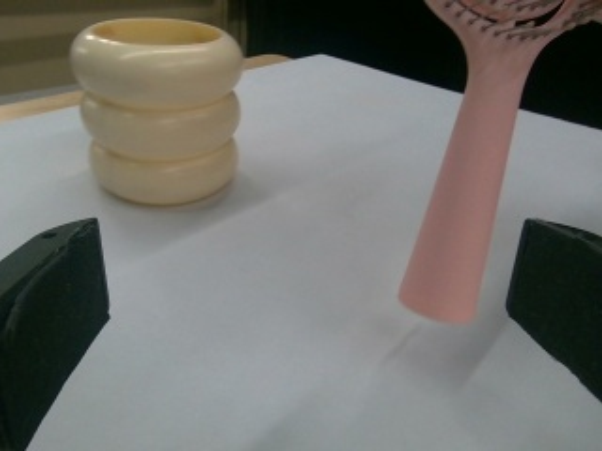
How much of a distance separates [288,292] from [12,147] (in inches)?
10.08

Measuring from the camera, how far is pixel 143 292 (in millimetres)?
197

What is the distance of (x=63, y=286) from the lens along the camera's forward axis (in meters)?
0.07

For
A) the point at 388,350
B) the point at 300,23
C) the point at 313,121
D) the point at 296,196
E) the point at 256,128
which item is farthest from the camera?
the point at 300,23

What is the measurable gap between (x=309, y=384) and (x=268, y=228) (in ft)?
0.35

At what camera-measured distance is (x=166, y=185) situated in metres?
0.25

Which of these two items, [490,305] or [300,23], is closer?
[490,305]

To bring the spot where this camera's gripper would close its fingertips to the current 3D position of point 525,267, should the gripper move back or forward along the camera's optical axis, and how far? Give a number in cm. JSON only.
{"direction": "back", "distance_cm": 1.8}

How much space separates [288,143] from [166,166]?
5.50 inches

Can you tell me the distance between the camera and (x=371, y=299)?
21.5 centimetres

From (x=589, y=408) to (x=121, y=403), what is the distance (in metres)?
0.19

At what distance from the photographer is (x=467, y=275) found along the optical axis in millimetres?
161

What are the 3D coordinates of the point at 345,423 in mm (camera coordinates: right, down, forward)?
(17, 76, 158)

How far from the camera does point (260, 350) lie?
180 millimetres

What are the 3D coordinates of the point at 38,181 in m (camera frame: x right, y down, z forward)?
(-0.182, -0.031, 0.265)

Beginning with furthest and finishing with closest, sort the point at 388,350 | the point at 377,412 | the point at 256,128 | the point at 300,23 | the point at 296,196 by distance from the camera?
1. the point at 300,23
2. the point at 256,128
3. the point at 296,196
4. the point at 388,350
5. the point at 377,412

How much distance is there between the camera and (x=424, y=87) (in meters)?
0.53

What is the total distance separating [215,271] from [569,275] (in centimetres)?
16.5

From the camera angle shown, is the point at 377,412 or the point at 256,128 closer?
the point at 377,412

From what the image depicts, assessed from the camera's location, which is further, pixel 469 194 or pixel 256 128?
pixel 256 128

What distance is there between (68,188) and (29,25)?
4.334 feet

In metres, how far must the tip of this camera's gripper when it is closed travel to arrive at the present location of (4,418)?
0.08

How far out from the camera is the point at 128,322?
181mm

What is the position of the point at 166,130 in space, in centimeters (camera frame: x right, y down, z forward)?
(-7.8, -5.5, 22.8)

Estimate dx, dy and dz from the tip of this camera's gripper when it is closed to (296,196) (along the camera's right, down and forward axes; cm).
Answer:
(-0.4, -2.7, 17.5)

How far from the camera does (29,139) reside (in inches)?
12.23

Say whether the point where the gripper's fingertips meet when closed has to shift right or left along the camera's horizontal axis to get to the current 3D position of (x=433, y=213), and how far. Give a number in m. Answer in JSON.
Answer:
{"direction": "right", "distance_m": 0.051}
